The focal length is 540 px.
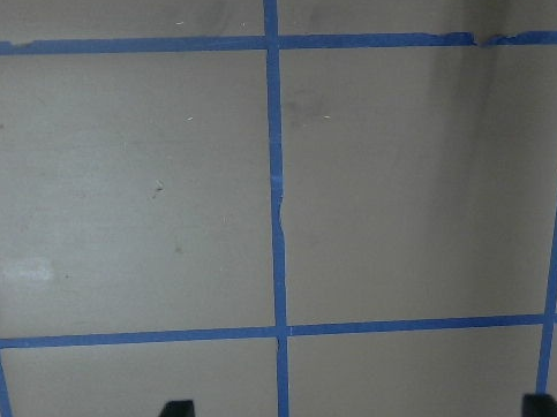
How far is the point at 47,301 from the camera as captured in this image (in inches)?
18.07

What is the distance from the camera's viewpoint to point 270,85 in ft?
1.348

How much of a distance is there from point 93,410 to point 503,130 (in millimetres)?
428

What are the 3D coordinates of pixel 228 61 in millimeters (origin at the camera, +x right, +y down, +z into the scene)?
(-37, -110, 407)

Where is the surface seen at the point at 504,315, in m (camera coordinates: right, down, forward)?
(0.201, 0.095, 0.463)

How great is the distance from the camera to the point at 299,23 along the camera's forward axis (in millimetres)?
399

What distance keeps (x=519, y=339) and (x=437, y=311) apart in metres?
0.083

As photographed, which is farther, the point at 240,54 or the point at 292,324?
the point at 292,324

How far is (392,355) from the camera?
1.555ft

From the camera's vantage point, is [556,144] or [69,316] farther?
[69,316]

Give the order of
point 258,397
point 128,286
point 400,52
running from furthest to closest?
point 258,397, point 128,286, point 400,52

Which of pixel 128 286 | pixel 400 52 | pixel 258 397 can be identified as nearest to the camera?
pixel 400 52

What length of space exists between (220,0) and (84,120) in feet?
0.449

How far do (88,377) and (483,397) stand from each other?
36.0 centimetres

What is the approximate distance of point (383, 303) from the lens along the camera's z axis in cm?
46.0

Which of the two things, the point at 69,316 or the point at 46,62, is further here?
the point at 69,316

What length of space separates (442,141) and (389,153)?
4.4 cm

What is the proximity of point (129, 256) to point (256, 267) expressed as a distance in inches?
4.10

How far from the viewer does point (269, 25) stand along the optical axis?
0.400 m

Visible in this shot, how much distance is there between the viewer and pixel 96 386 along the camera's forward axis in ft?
1.578

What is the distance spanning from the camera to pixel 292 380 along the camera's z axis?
18.92 inches

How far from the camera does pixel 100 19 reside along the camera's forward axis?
0.399 meters

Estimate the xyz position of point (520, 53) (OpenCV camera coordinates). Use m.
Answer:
(0.187, -0.120, 0.403)
